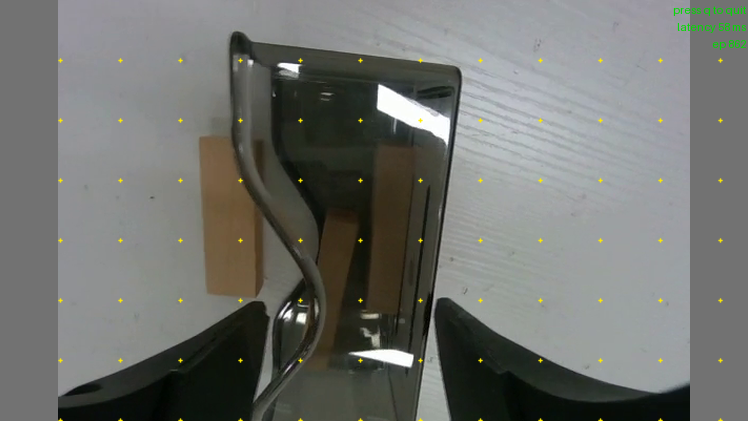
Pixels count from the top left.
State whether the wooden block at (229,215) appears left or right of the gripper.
left
